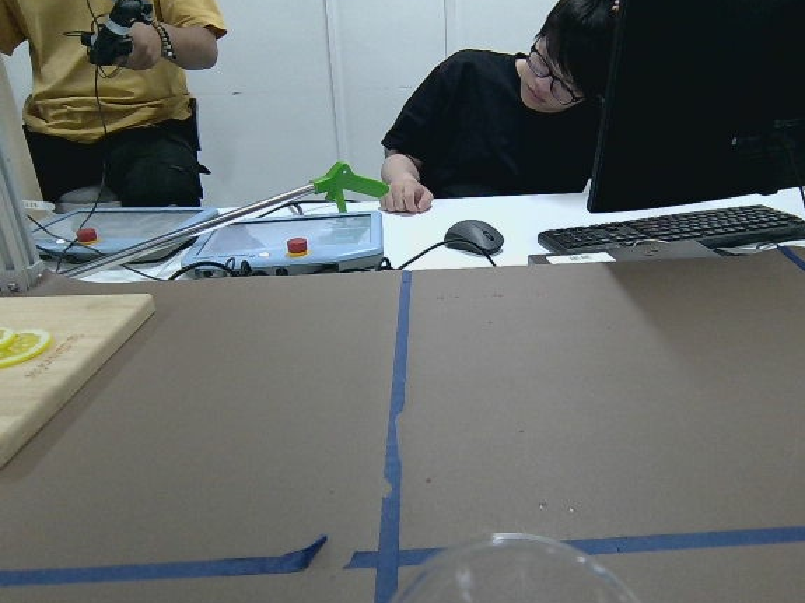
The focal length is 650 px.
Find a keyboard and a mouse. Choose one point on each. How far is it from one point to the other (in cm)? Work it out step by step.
Keyboard: at (738, 225), depth ~ 106.0 cm
Mouse: at (480, 232), depth ~ 103.5 cm
Offset in the image plane ~ 42.3 cm
Depth offset = 106.0 - 103.5 = 2.5 cm
Distance = sqrt(offset in the image plane**2 + depth offset**2) = sqrt(42.3**2 + 2.5**2) = 42.4 cm
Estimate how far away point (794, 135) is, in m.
0.779
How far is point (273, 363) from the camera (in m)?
0.507
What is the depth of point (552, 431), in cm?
41.4
